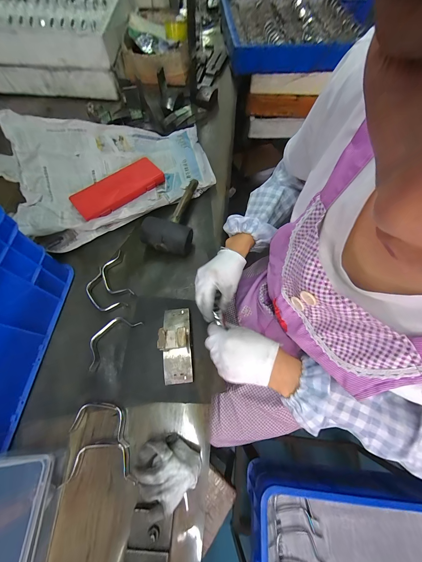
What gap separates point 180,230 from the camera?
51.0 centimetres

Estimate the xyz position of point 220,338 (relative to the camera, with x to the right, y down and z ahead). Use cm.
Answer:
(1.4, 8.4, 31.8)

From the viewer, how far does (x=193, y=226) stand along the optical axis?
587 millimetres

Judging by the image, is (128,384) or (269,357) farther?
(128,384)

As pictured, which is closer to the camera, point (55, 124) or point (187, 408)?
point (187, 408)

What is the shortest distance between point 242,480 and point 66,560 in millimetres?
857

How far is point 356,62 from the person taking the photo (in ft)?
0.62

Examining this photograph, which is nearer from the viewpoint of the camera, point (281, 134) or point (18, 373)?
point (18, 373)

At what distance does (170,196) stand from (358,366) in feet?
1.78

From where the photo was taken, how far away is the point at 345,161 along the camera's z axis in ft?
0.71

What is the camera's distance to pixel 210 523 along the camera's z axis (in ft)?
2.06

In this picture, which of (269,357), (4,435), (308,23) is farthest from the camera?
(308,23)

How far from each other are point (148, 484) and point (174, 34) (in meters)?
1.48

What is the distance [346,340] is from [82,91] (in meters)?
1.16

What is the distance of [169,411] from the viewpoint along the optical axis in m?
0.41

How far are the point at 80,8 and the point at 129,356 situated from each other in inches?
51.29

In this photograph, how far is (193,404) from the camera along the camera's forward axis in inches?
16.30

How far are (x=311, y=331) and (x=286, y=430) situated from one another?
321 mm

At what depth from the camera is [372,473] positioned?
58.9cm

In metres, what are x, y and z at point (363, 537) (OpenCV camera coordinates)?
(0.349, 0.588, 0.496)

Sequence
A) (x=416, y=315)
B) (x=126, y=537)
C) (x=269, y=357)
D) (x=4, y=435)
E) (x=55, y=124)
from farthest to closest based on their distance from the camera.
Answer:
(x=55, y=124) > (x=4, y=435) > (x=126, y=537) > (x=269, y=357) > (x=416, y=315)

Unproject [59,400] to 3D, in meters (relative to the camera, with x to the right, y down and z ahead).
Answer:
(-0.289, 0.229, 0.413)

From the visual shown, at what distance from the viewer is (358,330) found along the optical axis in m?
0.22
